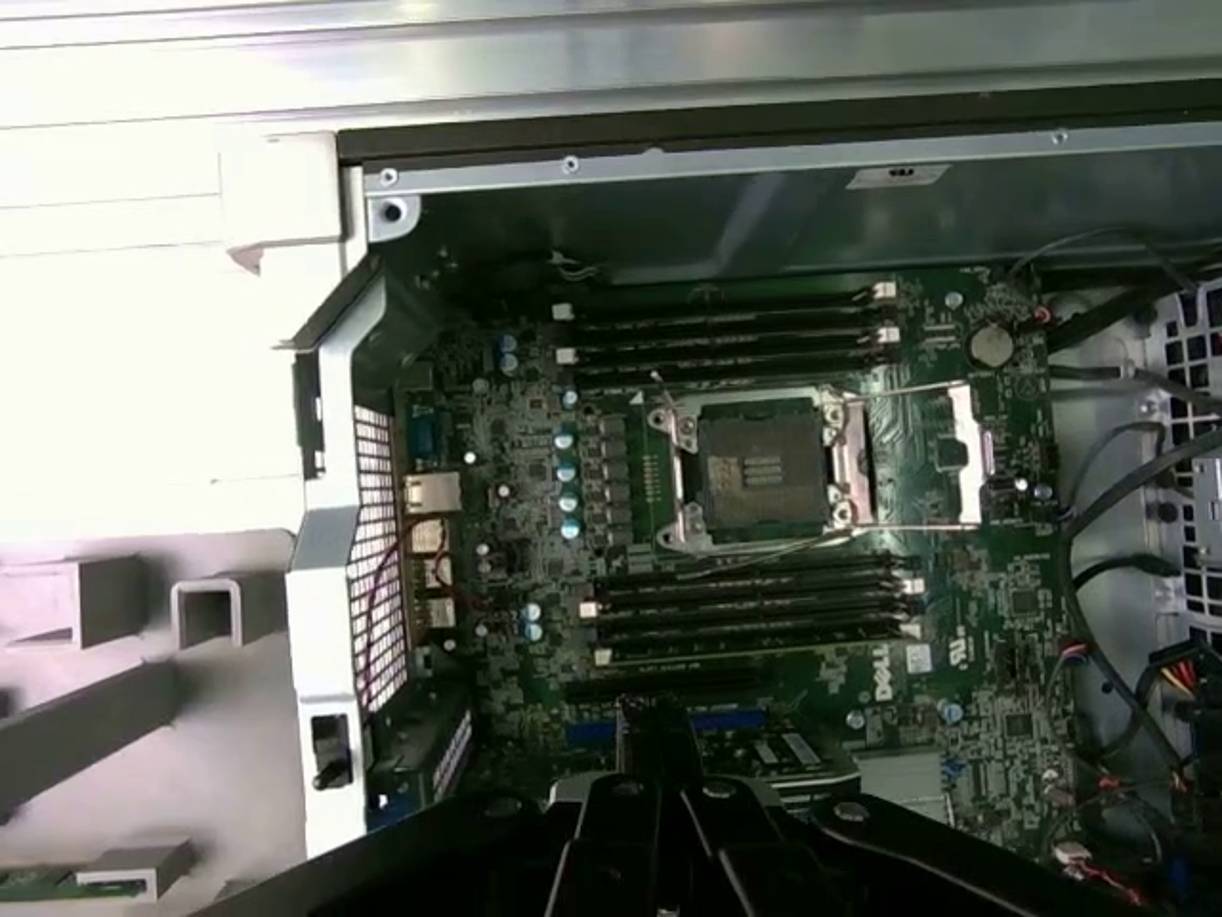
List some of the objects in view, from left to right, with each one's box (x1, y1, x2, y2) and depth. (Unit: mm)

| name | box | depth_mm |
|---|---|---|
| green circuit board | [395, 269, 1069, 852] | 351 |
| green motherboard | [395, 269, 1071, 852] | 353 |
| black memory slot | [563, 665, 762, 705] | 352 |
| black memory slot | [569, 309, 880, 353] | 353 |
| black memory slot | [575, 288, 874, 327] | 352 |
| black memory slot | [575, 350, 894, 394] | 354 |
| black memory slot | [579, 332, 871, 373] | 354 |
| black memory slot | [596, 590, 909, 638] | 351 |
| black memory slot | [596, 556, 897, 602] | 352 |
| black memory slot | [598, 548, 916, 596] | 353 |
| black memory slot | [600, 569, 899, 617] | 351 |
| black memory slot | [600, 609, 909, 648] | 350 |
| black memory slot | [611, 621, 901, 665] | 349 |
| black cable | [1046, 248, 1222, 353] | 371 |
| black cable | [1048, 365, 1222, 415] | 354 |
| black cable | [1073, 554, 1182, 590] | 366 |
| black cable | [1096, 667, 1159, 760] | 342 |

